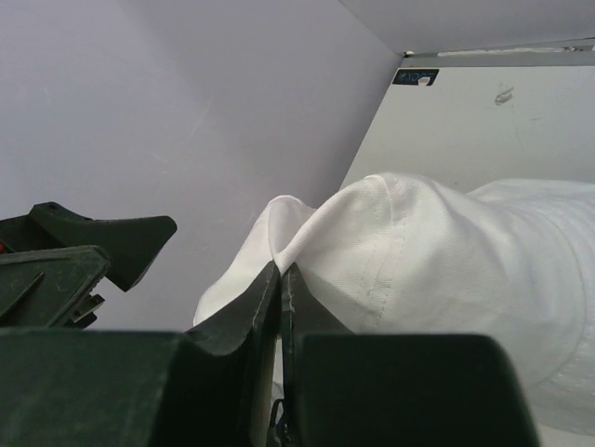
The distance of the hat seen at column 446, row 252 from the spot at pixel column 337, row 251 is about 48 millimeters.
The distance from the spot at pixel column 8, row 264 to the spot at pixel column 73, row 37 is 488 millimeters.
In the real scene, the spot at pixel column 339, row 21 and the spot at pixel column 444, row 67 are separated by 226 millimeters, point to point.
The image puts the hat seen at column 446, row 252 at a depth of 160 millimeters.
Seen from the camera, the spot at pixel column 3, row 257 lies at a depth of 198 millimeters.
The spot at pixel column 8, row 264 sits 195 millimeters from the camera.
Seen from the camera, the spot at pixel column 375, row 292 lies at a depth of 161 millimeters.
